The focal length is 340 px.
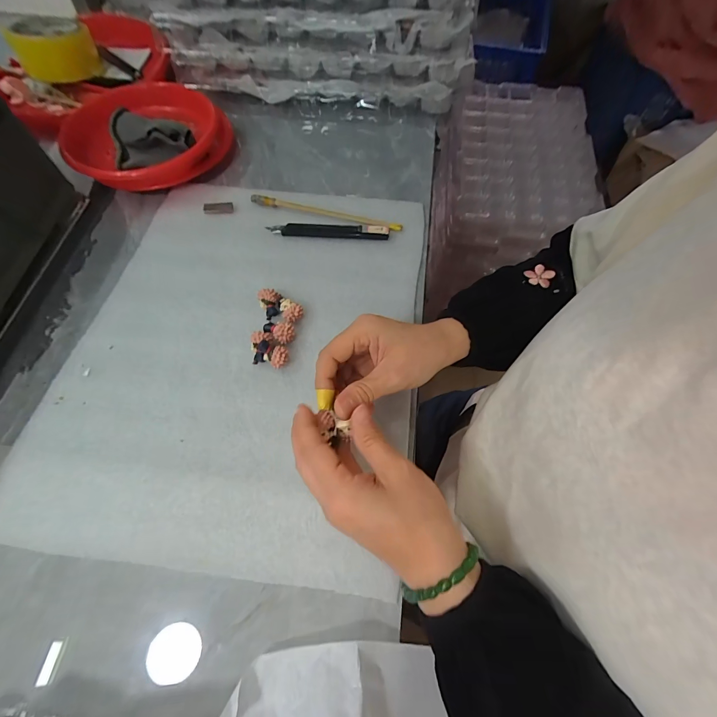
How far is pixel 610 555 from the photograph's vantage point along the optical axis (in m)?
0.172

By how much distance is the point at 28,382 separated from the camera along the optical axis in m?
0.328

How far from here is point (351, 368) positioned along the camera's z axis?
0.285m

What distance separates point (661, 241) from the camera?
204 millimetres

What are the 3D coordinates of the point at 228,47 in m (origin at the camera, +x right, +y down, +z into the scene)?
(-0.168, -0.401, 0.443)

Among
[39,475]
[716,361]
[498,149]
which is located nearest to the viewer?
[716,361]

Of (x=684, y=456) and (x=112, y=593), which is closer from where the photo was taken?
(x=684, y=456)

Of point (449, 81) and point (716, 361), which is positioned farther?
point (449, 81)

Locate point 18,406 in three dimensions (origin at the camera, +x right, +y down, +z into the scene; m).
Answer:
(-0.314, 0.045, 0.318)

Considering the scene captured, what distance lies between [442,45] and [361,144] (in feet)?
0.480

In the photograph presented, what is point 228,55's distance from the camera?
45.1 centimetres

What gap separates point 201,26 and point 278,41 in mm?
95

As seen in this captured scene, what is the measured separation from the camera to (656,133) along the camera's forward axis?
143.6 centimetres

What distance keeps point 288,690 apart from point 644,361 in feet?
0.968

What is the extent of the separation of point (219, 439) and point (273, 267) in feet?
0.628

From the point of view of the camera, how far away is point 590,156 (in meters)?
0.688

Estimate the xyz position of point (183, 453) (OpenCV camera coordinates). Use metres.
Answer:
(-0.150, 0.081, 0.295)

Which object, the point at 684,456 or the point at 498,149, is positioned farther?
the point at 498,149

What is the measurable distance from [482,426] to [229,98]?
551 millimetres

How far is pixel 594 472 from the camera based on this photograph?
0.198 m

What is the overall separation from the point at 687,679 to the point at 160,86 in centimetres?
67.9

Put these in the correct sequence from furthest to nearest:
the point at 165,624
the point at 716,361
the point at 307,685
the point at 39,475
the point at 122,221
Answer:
the point at 122,221 → the point at 39,475 → the point at 165,624 → the point at 307,685 → the point at 716,361

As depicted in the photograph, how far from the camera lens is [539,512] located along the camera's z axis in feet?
0.730
